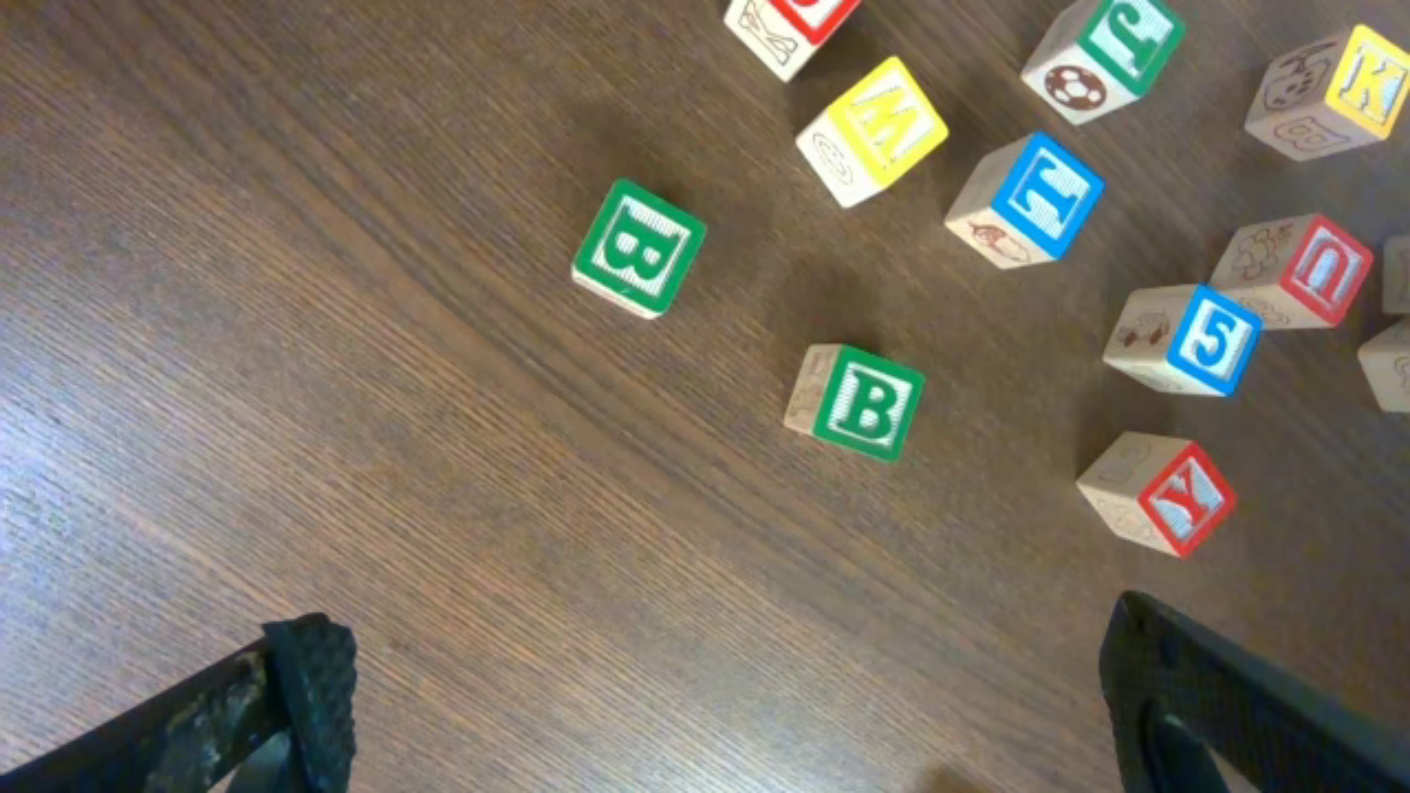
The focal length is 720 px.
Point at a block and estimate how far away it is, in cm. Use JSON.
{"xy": [877, 131], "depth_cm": 21.6}
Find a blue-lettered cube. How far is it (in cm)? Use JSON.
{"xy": [1181, 342], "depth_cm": 23.9}
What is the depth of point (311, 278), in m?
0.218
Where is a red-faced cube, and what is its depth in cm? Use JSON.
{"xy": [1157, 492], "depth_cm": 24.1}
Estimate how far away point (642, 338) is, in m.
0.237
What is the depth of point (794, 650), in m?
0.253
